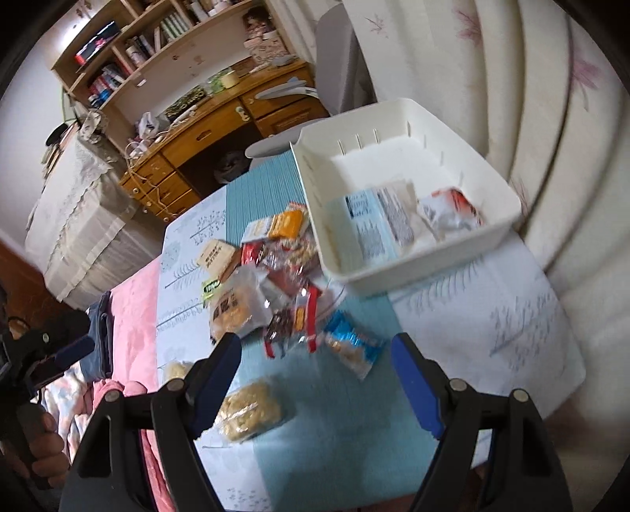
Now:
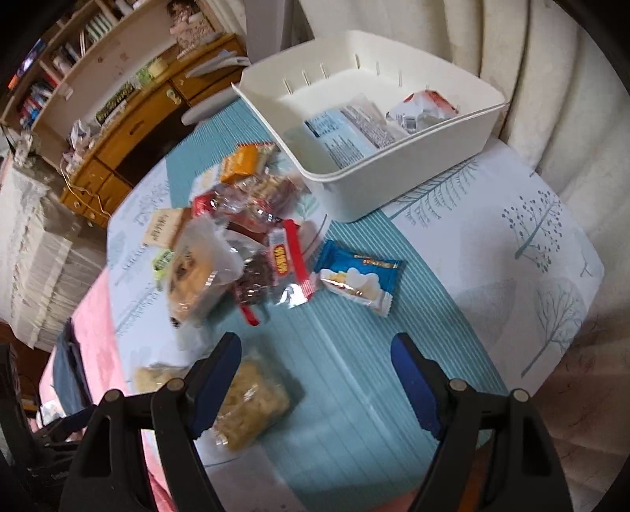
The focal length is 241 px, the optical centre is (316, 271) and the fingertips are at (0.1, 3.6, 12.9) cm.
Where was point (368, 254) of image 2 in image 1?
[365, 329]
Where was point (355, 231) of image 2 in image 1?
[362, 307]
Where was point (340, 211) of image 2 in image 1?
[352, 293]
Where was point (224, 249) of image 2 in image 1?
[260, 301]
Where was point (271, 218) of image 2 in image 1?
[301, 281]
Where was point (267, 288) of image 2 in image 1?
[286, 336]
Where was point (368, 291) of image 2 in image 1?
[355, 357]
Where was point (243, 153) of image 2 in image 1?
[289, 216]
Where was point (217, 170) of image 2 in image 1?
[267, 224]
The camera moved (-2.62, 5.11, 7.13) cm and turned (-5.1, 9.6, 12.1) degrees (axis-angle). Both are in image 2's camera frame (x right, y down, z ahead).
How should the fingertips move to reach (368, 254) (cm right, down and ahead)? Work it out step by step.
Match in image 1: (365, 329)
Lens distortion: small
Corrected for the turn = (365, 329) rotated by (5.1, -9.6, -12.1) degrees = (332, 299)
Disparity in y = 299 − 254 = 45 px
Pixels from centre = 299 − 271 = 28 px
Depth = (focal length × move down − pixels from centre × move ahead) ÷ disparity = (241 × 5.11 − 28 × 7.13) ÷ 45 = (1231.51 − 199.64) ÷ 45 = 1031.87 ÷ 45 = 22.9 cm
Right of the camera ≈ 5.1 cm
Down from the camera ≈ -1.6 cm
Offset = (right, down, depth) − fingertips = (5.1, -1.6, 22.9) − (0.1, 3.6, 12.9) = (5.0, -5.2, 10.0) cm
Between the fingers? no
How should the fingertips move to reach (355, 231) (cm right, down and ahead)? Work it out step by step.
Match in image 1: (362, 307)
Lens distortion: small
Corrected for the turn = (362, 307) rotated by (5.1, -9.6, -12.1) degrees = (325, 279)
Disparity in y = 279 − 231 = 48 px
Pixels from centre = 279 − 271 = 8 px
Depth = (focal length × move down − pixels from centre × move ahead) ÷ disparity = (241 × 5.11 − 8 × 7.13) ÷ 48 = (1231.51 − 57.04) ÷ 48 = 1174.47 ÷ 48 = 24.5 cm
Right of the camera ≈ 4.1 cm
Down from the camera ≈ -4.1 cm
Offset = (right, down, depth) − fingertips = (4.1, -4.1, 24.5) − (0.1, 3.6, 12.9) = (4.0, -7.7, 11.6) cm
Between the fingers? no
